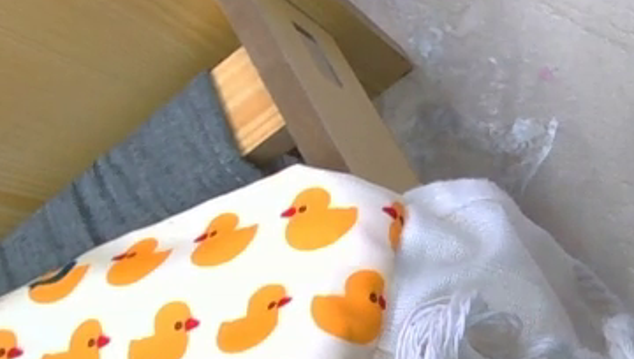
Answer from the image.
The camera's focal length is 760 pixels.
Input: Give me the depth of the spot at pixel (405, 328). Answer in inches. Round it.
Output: 6 inches.
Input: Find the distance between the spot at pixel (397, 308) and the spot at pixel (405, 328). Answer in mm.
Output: 6 millimetres.
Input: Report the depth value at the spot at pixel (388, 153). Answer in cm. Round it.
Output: 22 centimetres.
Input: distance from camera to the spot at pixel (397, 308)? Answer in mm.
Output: 147 millimetres.
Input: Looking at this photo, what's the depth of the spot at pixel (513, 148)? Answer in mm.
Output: 269 millimetres.
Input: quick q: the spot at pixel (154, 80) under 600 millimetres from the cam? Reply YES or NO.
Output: YES.
